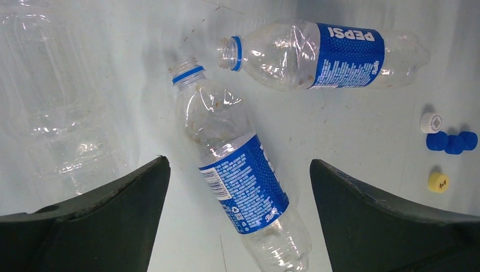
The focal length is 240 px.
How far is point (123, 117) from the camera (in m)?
0.223
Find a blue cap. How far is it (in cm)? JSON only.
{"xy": [437, 139], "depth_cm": 35.3}
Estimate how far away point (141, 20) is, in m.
0.220
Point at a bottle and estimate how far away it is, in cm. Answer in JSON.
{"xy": [214, 123], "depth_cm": 23.8}
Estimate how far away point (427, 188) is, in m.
0.373
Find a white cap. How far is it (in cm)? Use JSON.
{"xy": [431, 121], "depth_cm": 34.3}
